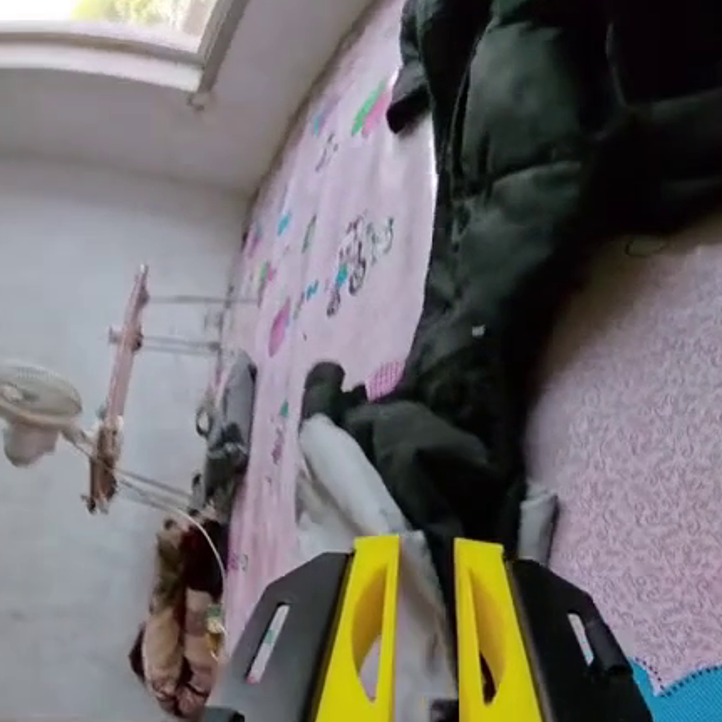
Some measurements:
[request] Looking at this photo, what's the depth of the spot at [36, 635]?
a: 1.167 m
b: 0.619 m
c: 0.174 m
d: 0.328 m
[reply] a
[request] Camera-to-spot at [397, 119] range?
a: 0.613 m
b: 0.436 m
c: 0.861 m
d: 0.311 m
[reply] a
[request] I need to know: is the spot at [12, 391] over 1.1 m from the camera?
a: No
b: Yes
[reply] a
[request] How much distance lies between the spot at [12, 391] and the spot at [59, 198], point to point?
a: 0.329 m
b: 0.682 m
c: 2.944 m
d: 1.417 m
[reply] d
